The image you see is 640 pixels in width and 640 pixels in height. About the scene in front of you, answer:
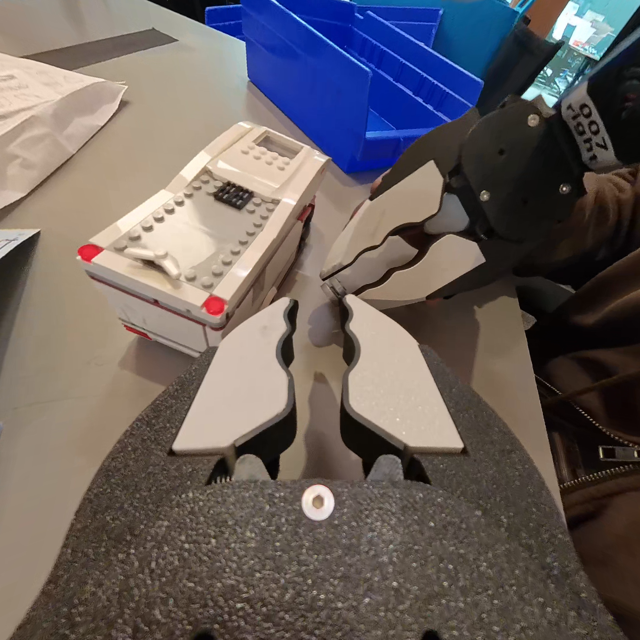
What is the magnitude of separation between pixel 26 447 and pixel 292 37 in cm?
44.4

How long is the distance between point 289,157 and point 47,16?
20.05 inches

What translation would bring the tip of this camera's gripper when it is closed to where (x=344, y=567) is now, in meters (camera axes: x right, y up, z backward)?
(0.004, -0.049, 0.102)

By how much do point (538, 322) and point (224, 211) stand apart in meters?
0.35

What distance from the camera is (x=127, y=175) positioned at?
0.802 ft

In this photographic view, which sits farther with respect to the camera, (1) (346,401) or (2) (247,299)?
(2) (247,299)

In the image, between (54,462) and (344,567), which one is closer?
(344,567)

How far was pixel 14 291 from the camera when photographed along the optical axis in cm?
16.6

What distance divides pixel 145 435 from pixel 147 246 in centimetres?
8.8

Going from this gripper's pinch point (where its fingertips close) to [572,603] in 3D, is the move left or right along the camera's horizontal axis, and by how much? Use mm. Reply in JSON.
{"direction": "right", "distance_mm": 40}

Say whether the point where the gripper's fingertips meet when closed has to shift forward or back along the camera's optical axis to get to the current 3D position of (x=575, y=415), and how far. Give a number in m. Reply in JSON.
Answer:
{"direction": "forward", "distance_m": 0.070}

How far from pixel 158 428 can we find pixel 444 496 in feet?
0.22

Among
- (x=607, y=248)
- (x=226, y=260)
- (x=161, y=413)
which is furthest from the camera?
(x=607, y=248)

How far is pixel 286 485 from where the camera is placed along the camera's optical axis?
0.05 metres

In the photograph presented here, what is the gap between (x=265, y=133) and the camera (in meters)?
0.19

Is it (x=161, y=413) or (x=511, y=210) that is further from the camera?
(x=511, y=210)

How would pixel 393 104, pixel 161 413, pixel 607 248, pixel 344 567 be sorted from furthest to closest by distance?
pixel 393 104, pixel 607 248, pixel 161 413, pixel 344 567

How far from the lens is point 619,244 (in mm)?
247

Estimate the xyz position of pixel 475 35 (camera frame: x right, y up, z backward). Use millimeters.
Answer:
(366, 671, -633)

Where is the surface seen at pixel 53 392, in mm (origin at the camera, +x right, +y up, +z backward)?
(-142, -38, -143)

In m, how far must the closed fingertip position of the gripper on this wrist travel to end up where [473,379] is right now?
0.15

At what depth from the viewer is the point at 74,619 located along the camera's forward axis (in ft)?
0.12

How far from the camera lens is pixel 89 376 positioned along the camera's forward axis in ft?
0.50

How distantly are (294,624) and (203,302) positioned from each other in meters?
0.10

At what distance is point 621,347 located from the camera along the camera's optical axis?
0.704 feet

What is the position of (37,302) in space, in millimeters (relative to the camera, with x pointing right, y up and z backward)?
(-174, 11, -166)

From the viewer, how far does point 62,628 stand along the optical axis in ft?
0.12
